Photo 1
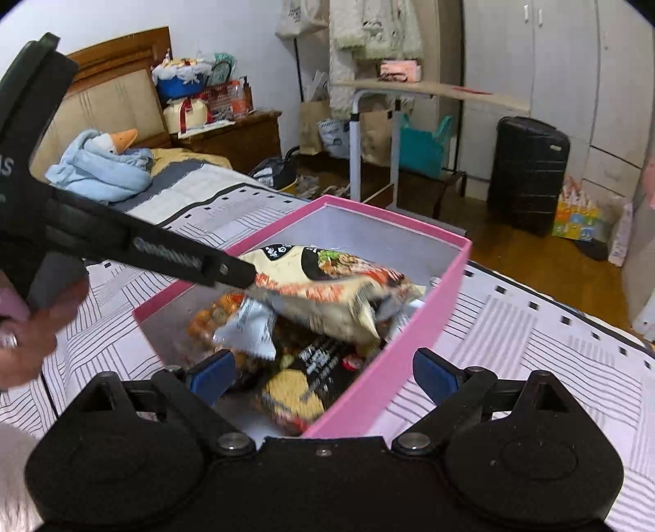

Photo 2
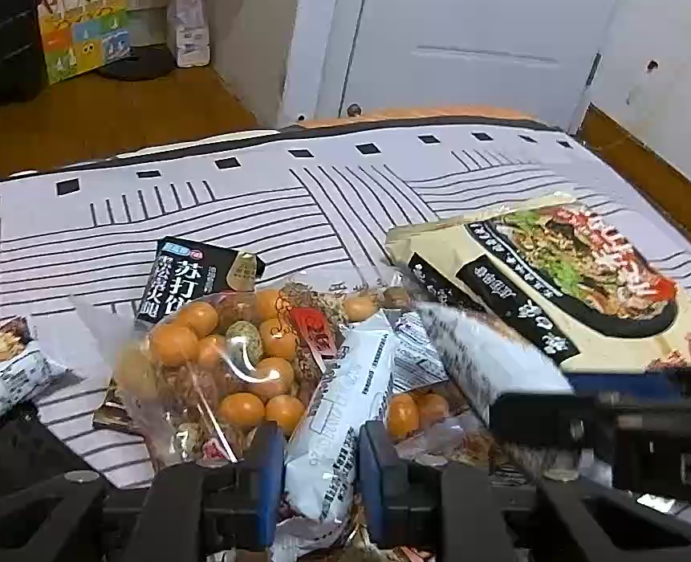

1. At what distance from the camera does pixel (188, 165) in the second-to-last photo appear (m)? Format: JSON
{"result_m": 0.889}
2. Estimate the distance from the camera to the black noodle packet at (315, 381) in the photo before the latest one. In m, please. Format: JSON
{"result_m": 0.239}
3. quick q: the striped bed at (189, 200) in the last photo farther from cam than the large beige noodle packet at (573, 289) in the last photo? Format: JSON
{"result": true}
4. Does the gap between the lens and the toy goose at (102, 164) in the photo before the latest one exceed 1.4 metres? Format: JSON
{"result": false}
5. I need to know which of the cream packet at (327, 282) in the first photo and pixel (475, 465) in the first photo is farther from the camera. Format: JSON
{"result": "cream packet at (327, 282) in the first photo"}
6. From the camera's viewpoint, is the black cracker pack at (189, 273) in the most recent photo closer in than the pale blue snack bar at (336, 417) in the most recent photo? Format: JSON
{"result": false}
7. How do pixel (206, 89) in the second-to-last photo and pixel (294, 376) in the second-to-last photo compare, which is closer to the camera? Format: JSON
{"result": "pixel (294, 376) in the second-to-last photo"}
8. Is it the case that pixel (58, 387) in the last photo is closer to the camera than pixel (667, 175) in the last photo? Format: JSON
{"result": true}
